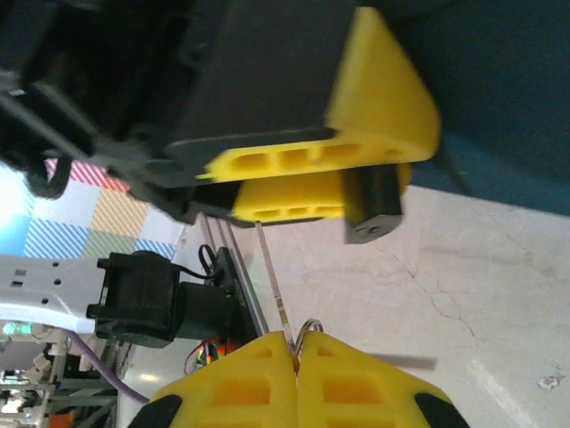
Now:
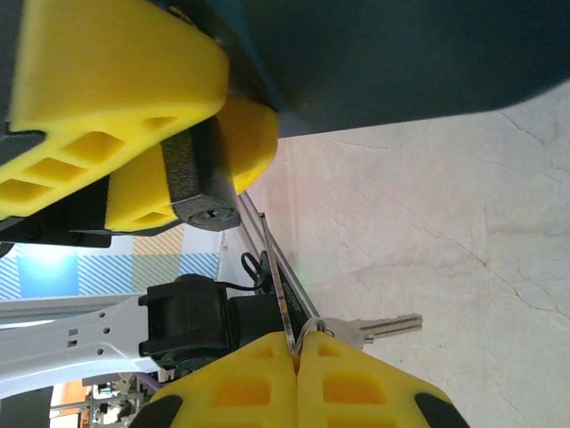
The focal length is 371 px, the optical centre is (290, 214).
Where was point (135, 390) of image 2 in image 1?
[46, 381]
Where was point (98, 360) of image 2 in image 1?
[39, 308]
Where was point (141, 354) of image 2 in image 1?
[88, 316]
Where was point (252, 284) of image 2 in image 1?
[204, 274]
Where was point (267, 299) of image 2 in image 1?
[216, 291]
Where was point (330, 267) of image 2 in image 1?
[282, 268]
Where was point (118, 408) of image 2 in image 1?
[20, 400]
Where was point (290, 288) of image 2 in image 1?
[240, 285]
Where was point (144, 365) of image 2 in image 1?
[83, 325]
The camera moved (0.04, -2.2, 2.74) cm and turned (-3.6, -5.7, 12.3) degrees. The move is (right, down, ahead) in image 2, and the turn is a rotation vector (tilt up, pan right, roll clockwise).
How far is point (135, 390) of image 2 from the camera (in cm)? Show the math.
Same point in image 1: (46, 381)
Lens distortion: small
With the camera's turn undone = (46, 381) rotated by (3.6, 5.7, -12.3) degrees = (136, 386)
Parallax in y = 386 - 390 = -4 px, too small to triangulate
Depth by eye ≈ 317.8 cm
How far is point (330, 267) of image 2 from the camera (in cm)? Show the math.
Same point in image 1: (282, 268)
Lens distortion: small
With the camera's turn undone = (282, 268) rotated by (3.6, 5.7, -12.3) degrees = (328, 241)
Parallax in y = 241 - 267 = -26 px
Pixels from centre = 241 - 214 = 27 px
Depth = (focal length * move down - pixels from centre * move ahead) / parallax = (371 * (-2.2) - 27 * 2.74) / (-26) = (-816.2 - 73.98) / (-26) = -890.18 / (-26) = 34.2 cm
